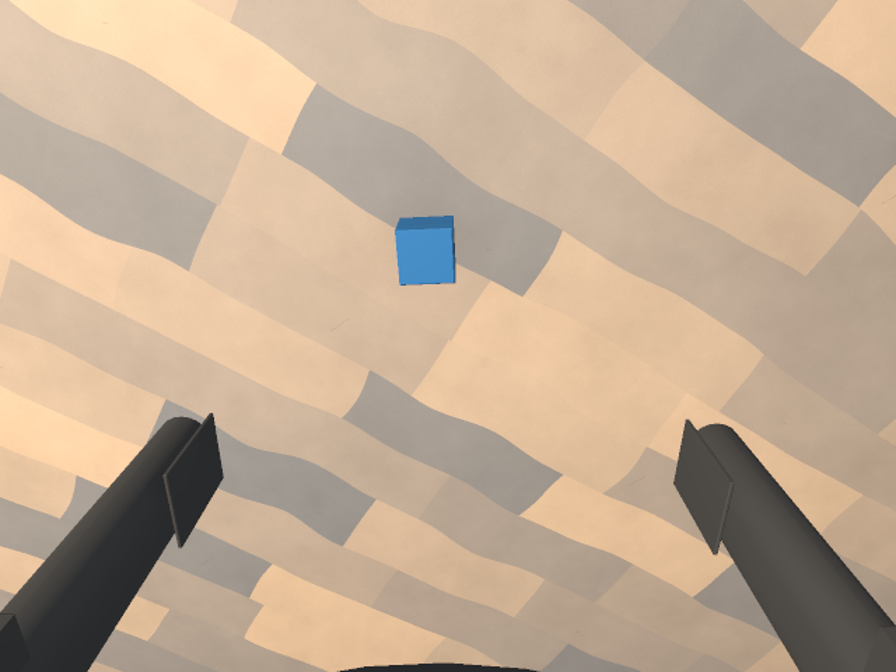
- Does the block lie closer than 37 cm to the tips of the claw?
= yep
- Does point 370,234 lie closer than 30 cm to the tips of the claw?
= yep
- Does point 406,198 lie closer than 40 cm to the tips of the claw?
= yep
- Does point 466,191 lie closer than 50 cm to the tips of the claw?
= yep
